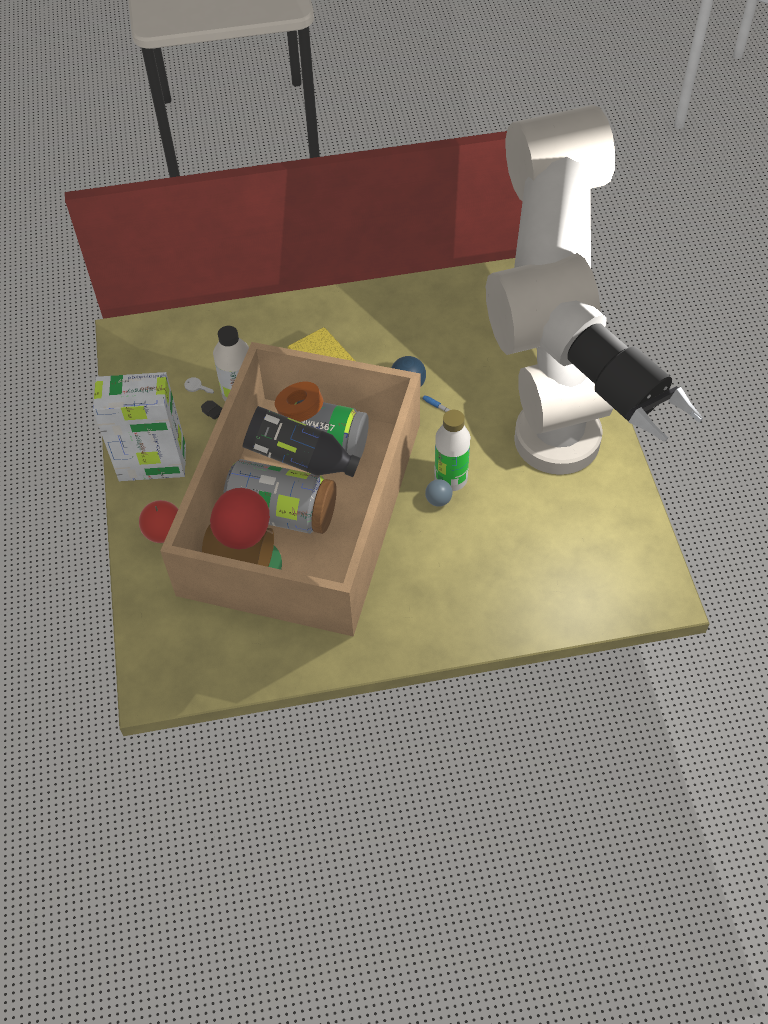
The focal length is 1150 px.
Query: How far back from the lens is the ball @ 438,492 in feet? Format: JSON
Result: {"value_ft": 5.5}
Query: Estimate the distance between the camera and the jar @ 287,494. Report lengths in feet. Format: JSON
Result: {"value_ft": 5.3}
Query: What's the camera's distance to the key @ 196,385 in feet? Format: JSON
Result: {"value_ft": 6.0}
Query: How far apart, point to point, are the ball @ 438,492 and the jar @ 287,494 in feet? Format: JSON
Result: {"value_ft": 0.7}
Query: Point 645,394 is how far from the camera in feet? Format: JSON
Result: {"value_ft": 4.2}
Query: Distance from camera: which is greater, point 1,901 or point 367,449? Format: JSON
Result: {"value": "point 1,901"}
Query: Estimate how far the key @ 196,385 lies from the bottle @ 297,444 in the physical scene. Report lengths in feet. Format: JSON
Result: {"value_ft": 1.0}
